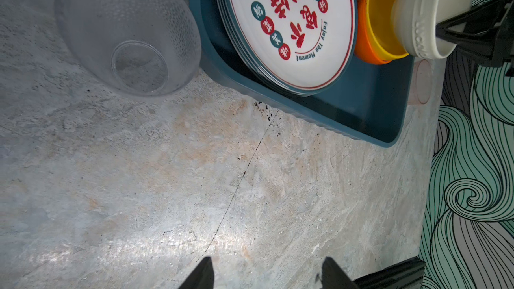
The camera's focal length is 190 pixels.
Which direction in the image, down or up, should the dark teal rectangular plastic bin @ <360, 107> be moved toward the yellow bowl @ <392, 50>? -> up
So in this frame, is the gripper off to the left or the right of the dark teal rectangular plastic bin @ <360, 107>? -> left
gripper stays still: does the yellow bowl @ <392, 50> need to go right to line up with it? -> no
